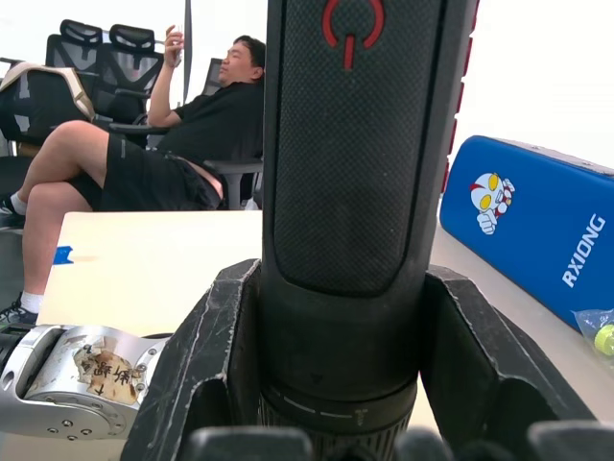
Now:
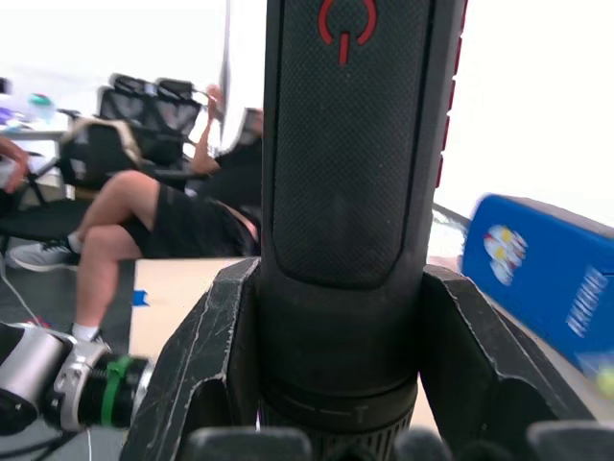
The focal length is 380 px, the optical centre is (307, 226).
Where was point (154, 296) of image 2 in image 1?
[81, 252]
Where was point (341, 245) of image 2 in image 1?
moved
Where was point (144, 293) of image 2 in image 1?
[69, 249]
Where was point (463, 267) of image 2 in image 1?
[442, 218]
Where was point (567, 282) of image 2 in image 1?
[560, 230]
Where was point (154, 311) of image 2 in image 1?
[78, 268]
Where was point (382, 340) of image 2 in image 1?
on the gripper
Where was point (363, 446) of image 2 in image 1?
on the gripper
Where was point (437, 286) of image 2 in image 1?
on the gripper
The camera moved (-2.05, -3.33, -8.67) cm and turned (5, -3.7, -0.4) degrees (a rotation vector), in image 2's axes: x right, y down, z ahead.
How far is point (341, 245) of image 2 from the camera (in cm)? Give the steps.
In image 1: it moved, so can't triangulate
Depth by eye ≈ 6.6 cm
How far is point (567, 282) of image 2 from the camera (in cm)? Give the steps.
In image 1: (560, 230)
Lens distortion: small
Without the rotation = (560, 230) rotated by (-5, 3.7, 0.4) degrees = (598, 266)
Shift in x = 598 - 567 = 31 px
Pixels from centre = 598 - 307 = 291 px
Depth = (focal length * move right - pixels from centre * move ahead) / shift = (380 * (-2.05) - 291 * (-8.67)) / 31 = (-779 - (-2522.97)) / 31 = 1743.97 / 31 = 56.3 cm
